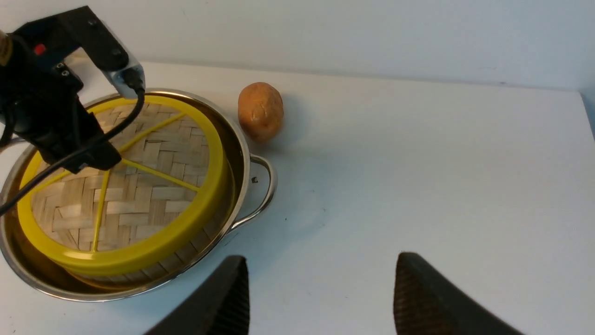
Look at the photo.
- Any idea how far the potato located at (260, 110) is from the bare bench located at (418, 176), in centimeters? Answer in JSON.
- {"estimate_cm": 22.0}
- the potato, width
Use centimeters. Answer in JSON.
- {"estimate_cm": 6.0}
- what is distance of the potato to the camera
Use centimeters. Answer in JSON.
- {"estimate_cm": 54.1}
